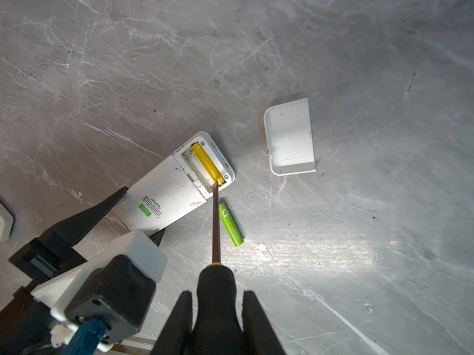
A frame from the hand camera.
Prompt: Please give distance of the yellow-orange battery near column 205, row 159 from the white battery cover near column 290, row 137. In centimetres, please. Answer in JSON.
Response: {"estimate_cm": 7.7}

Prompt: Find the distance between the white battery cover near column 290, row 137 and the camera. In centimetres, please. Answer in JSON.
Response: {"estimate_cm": 18.5}

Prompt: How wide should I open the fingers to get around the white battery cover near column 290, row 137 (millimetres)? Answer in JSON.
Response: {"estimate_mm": 38}

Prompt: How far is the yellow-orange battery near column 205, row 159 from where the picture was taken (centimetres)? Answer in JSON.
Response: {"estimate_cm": 19.7}

